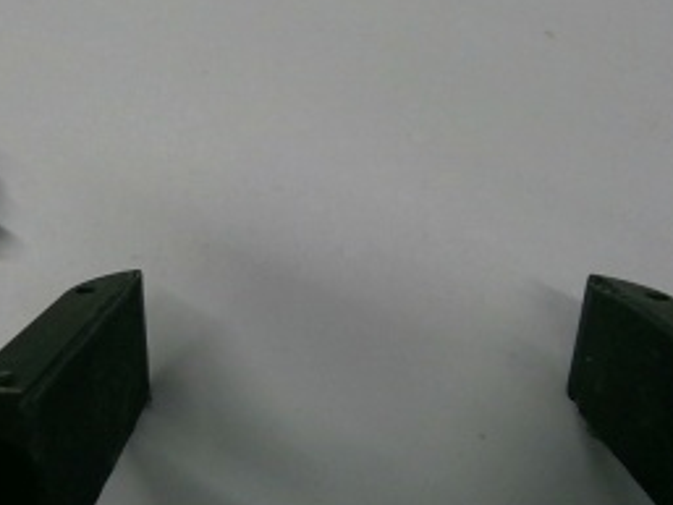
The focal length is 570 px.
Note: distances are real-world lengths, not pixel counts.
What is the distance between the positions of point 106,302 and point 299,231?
0.169ft

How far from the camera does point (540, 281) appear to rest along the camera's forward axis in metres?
0.12

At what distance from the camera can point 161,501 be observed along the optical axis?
91 mm

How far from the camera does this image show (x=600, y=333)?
8.4cm

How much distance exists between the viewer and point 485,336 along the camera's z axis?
0.357 feet

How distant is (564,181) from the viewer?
0.13m

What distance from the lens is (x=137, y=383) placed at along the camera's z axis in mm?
92

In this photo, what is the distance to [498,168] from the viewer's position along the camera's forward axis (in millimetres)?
129

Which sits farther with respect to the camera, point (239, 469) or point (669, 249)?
point (669, 249)

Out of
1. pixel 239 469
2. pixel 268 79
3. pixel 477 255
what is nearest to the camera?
pixel 239 469

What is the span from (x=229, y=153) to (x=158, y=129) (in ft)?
0.06

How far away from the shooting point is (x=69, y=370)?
6.1cm

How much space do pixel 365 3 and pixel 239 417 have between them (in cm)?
11.5

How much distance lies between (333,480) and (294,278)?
1.52 inches

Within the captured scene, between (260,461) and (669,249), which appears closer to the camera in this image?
(260,461)

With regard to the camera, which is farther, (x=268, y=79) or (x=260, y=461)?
(x=268, y=79)

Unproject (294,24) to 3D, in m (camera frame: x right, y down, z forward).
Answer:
(-0.011, -0.060, 0.151)

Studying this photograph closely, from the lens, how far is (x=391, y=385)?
4.06 inches

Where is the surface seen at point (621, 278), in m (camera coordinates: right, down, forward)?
(0.057, 0.005, 0.117)

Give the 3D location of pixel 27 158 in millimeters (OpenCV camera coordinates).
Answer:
(-70, -21, 125)

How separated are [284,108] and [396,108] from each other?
0.088ft

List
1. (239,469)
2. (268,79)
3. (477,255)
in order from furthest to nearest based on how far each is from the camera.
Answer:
(268,79), (477,255), (239,469)

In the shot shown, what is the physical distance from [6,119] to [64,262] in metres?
0.04
